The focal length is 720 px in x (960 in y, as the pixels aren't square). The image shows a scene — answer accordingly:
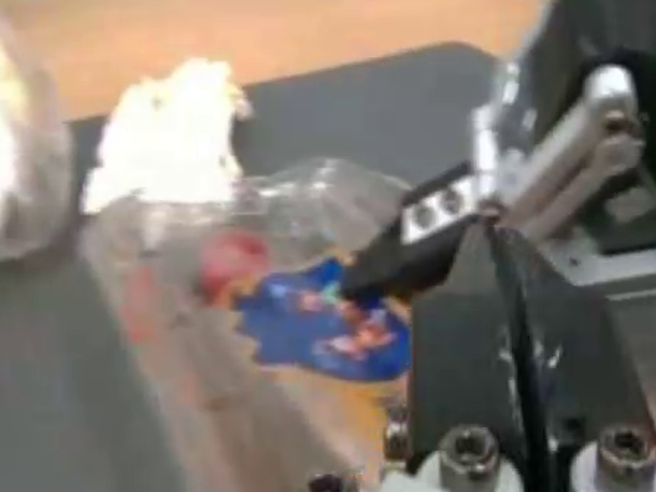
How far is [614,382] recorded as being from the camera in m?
0.101

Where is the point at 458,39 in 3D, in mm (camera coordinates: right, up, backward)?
(103, 121, -550)

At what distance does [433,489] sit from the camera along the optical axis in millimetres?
84

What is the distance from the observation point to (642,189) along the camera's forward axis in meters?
0.165

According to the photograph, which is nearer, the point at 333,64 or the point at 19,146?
the point at 19,146

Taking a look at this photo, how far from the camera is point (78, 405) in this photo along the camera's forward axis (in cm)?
23.5

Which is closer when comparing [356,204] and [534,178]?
[534,178]

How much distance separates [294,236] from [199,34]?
11.22 inches

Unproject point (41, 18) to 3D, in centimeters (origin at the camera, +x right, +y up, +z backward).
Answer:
(-20.8, 12.6, -56.9)

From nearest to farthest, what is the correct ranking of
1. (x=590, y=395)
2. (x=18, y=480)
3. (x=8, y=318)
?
(x=590, y=395) < (x=18, y=480) < (x=8, y=318)

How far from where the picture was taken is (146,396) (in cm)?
23.8

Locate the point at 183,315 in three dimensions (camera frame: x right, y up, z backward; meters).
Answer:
(-0.051, -0.019, -0.267)

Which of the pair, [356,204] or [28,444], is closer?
[28,444]

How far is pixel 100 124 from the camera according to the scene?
0.403m

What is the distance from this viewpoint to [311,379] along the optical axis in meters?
0.236

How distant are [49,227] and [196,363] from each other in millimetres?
86

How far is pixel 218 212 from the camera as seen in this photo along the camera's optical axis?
311 mm

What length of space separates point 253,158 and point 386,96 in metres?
0.108

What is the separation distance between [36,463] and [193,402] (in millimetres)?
45

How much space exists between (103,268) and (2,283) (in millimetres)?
35

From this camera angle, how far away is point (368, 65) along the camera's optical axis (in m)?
0.492

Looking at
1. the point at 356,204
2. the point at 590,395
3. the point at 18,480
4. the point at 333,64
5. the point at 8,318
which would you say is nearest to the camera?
the point at 590,395

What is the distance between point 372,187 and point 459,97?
138mm
